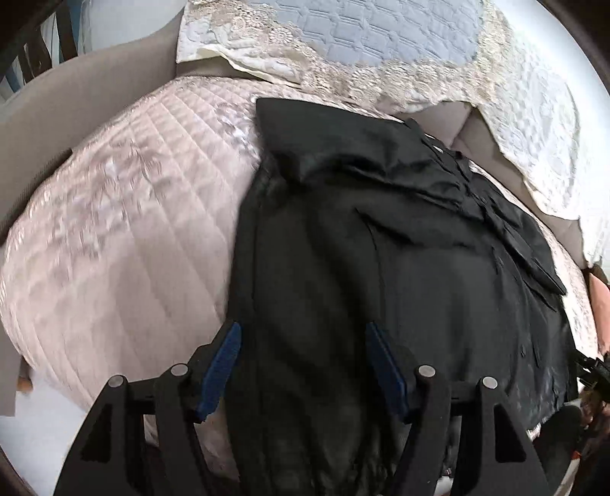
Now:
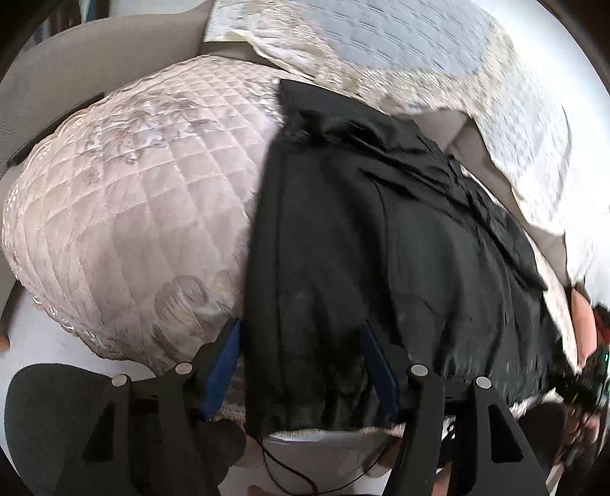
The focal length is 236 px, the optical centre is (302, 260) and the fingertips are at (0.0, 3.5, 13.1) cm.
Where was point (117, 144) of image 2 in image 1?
[80, 228]
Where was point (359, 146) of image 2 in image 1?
[354, 175]
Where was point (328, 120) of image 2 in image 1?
[306, 162]
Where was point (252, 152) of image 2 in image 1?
[221, 219]
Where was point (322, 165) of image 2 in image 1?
[308, 218]
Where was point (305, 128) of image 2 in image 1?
[281, 174]
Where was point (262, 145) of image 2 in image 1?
[233, 204]
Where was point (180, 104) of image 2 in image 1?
[143, 157]
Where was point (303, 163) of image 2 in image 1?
[281, 227]
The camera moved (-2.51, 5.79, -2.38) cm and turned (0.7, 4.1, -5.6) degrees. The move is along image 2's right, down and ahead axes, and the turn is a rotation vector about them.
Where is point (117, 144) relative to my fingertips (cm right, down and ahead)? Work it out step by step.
Same point in image 1: (80, 228)
Lens distortion: too large to triangulate
Estimated depth ≈ 13.6 cm
Right of the camera ≈ -15.9 cm
Down from the camera ≈ -10.0 cm
Offset = (right, down, depth) - fingertips = (-15.9, -10.0, 13.6) - (0.0, 3.5, 13.1) = (-15.9, -13.5, 0.5) cm
Between the fingers? no
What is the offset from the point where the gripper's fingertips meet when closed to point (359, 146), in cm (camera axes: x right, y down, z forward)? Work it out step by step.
Same point in image 1: (354, 175)
Lens distortion: too large to triangulate
Estimated depth ≈ 24.9 cm
Right of the camera ≈ 6.7 cm
Down from the camera ≈ -13.5 cm
Offset = (right, down, depth) - fingertips = (6.7, -13.5, 24.9) - (0.0, 3.5, 13.1) = (6.7, -17.0, 11.8) cm
Between the fingers? no
